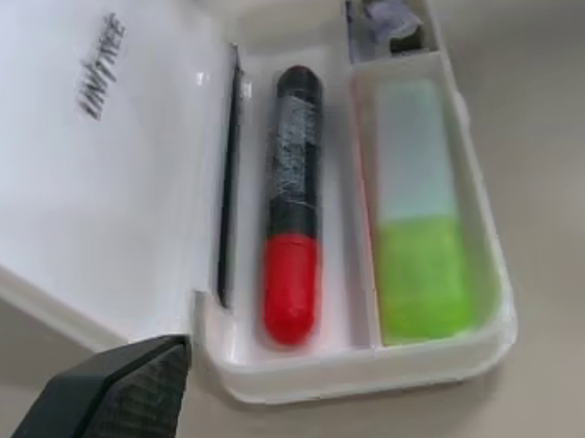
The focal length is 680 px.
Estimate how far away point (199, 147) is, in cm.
22.4
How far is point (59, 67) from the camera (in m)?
0.174
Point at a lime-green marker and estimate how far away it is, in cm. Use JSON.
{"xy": [426, 303], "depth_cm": 18.2}
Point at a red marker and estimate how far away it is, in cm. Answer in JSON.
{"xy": [293, 248], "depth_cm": 19.8}
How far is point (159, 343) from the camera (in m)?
0.098
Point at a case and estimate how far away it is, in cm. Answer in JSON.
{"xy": [60, 132], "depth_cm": 16.7}
